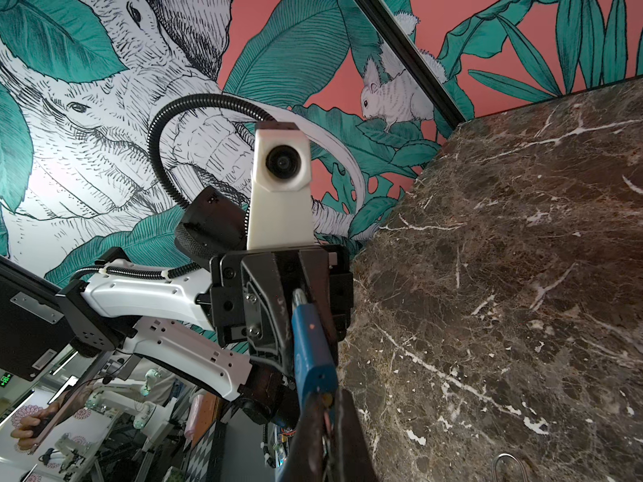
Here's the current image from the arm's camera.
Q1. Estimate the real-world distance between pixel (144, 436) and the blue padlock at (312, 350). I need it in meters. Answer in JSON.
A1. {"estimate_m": 1.488}

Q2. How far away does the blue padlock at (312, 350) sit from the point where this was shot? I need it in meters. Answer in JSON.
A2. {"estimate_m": 0.099}

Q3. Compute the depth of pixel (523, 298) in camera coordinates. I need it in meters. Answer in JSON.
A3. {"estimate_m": 0.333}

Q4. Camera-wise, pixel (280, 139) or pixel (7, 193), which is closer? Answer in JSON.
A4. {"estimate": "pixel (280, 139)"}

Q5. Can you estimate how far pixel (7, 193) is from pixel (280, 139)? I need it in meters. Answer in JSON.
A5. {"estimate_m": 0.828}

